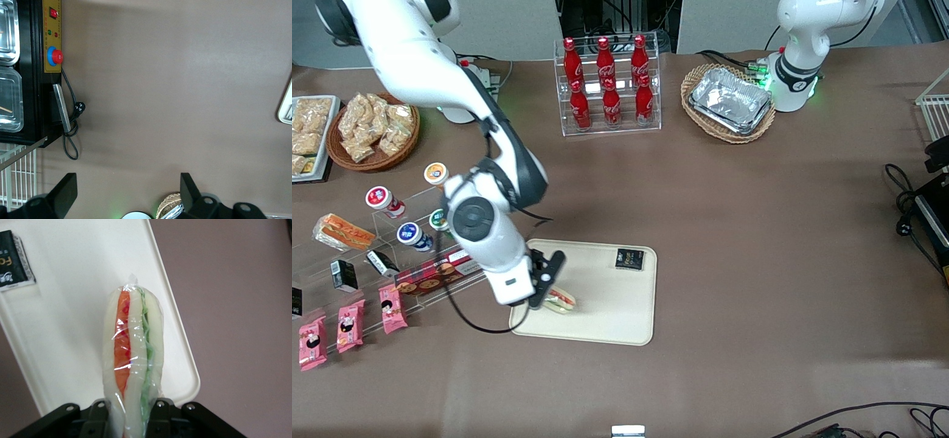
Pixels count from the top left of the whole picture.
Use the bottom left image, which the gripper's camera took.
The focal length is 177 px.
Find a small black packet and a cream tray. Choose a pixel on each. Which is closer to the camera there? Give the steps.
Small black packet: at (13, 260), depth ≈ 24.6 cm
Cream tray: at (77, 310), depth ≈ 28.6 cm
Comparison: 24.6 < 28.6
Closer to the camera: small black packet
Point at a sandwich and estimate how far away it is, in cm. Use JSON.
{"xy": [131, 360], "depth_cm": 13.4}
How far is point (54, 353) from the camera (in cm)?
28.7
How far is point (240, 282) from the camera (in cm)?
30.9
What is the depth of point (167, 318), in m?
0.300
